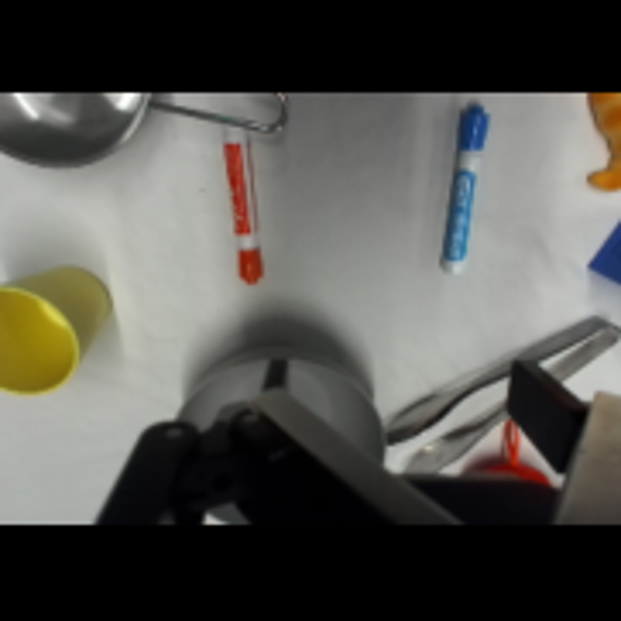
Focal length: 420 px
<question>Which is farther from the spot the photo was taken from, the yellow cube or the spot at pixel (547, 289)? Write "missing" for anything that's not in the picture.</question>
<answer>missing</answer>
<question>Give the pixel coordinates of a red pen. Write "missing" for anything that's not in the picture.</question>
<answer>(241, 207)</answer>
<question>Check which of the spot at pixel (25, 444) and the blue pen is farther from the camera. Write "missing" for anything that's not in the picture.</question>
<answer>the spot at pixel (25, 444)</answer>
